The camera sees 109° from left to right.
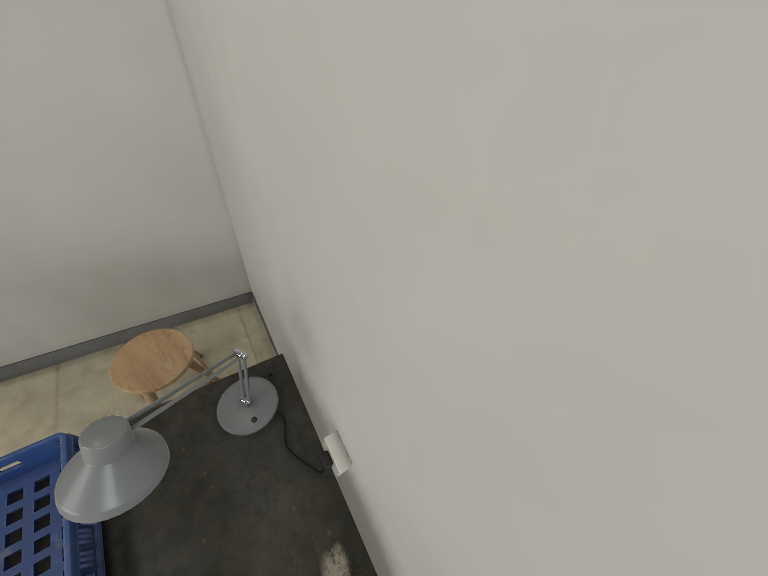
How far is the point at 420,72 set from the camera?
13.3cm

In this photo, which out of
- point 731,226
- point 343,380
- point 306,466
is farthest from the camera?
point 306,466

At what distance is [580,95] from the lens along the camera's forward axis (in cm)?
8.5

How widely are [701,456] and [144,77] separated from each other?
1.42m

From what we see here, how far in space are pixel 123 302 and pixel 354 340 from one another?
172.0cm

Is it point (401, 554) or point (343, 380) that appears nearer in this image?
point (343, 380)

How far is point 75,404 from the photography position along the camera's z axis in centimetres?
139.3

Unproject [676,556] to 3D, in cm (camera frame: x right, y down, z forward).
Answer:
(11.0, 10.1, 10.4)

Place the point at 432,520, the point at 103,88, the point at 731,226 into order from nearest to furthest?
the point at 731,226, the point at 432,520, the point at 103,88

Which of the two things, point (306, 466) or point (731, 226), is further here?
point (306, 466)

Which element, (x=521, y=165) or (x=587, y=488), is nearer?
(x=521, y=165)

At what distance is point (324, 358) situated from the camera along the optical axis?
0.54m

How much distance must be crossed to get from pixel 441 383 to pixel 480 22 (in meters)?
0.20

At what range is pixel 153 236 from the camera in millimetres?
1285

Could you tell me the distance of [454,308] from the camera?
167 millimetres

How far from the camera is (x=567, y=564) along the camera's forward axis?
154 mm

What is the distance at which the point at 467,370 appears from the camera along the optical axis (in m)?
0.17

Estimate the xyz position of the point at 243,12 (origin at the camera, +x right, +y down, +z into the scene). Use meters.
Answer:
(-0.159, -0.311, 0.312)

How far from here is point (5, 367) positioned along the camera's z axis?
1.35 m

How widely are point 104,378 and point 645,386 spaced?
216.2 cm

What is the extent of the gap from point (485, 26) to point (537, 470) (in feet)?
0.68

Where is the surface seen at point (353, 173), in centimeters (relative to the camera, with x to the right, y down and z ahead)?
(-2.4, -9.0, 21.8)

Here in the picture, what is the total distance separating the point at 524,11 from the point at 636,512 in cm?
19.1
